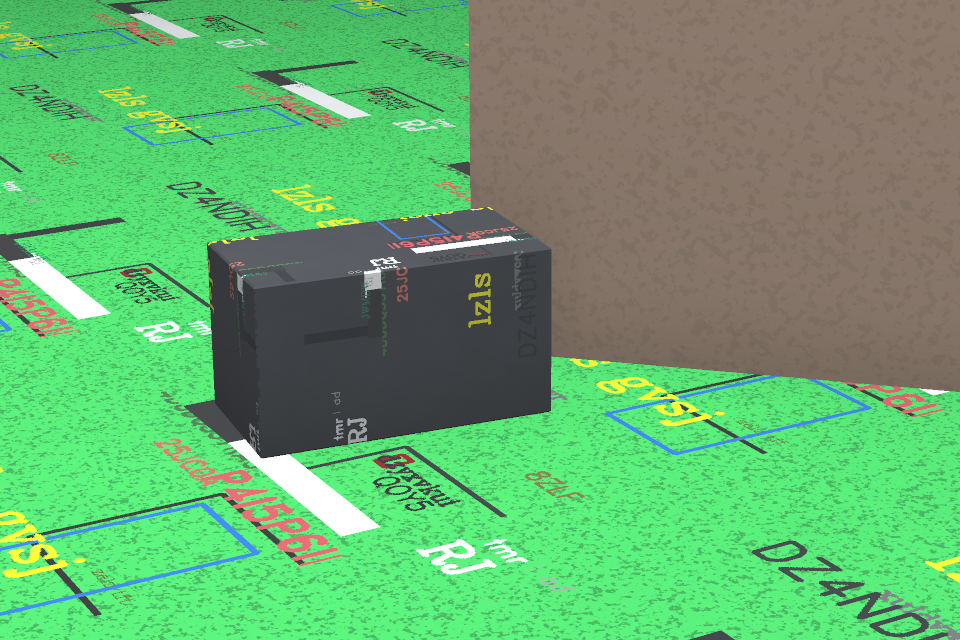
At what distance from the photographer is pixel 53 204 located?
3.994ft

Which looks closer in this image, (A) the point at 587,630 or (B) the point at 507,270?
(A) the point at 587,630

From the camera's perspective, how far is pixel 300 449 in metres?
0.88

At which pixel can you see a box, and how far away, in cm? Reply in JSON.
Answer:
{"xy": [379, 329], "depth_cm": 87.9}

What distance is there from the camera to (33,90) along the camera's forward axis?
147.2cm

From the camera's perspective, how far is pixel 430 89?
146.6 centimetres

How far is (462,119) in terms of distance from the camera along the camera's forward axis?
1389 mm

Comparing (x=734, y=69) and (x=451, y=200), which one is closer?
(x=734, y=69)

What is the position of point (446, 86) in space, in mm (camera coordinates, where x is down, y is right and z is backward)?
(-155, -22, -1474)

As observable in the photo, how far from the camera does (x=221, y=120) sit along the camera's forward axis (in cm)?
139.1

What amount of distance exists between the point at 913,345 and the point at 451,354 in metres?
0.20

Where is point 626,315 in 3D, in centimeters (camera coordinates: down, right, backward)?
(-0.2, 6.4, -96.9)

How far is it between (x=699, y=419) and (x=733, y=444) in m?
0.03

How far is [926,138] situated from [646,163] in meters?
0.12

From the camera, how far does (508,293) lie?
0.90 m

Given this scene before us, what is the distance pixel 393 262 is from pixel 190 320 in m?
0.18

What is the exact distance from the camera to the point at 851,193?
0.93 m

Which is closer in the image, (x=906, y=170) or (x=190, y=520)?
(x=190, y=520)
